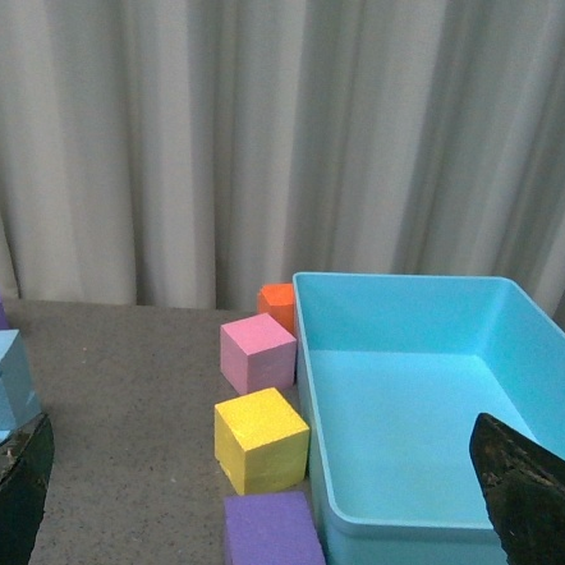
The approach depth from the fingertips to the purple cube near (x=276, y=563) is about 4.6 in.
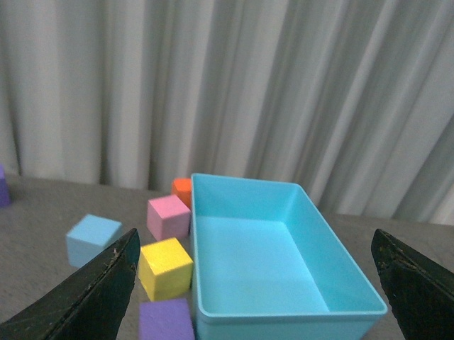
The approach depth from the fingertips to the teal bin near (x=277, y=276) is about 10.4 in.
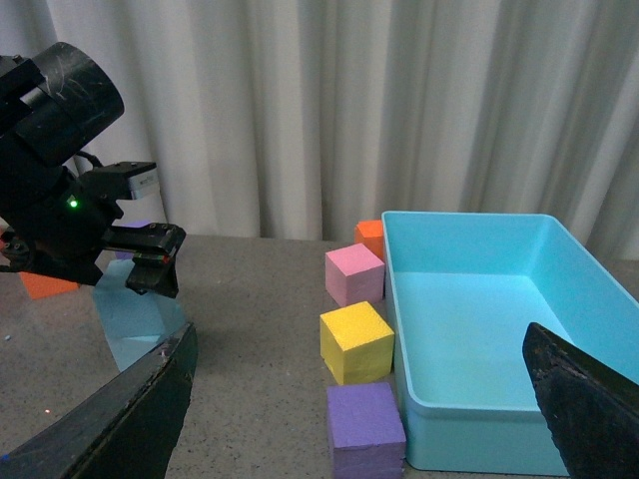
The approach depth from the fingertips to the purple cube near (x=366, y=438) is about 4.5 in.
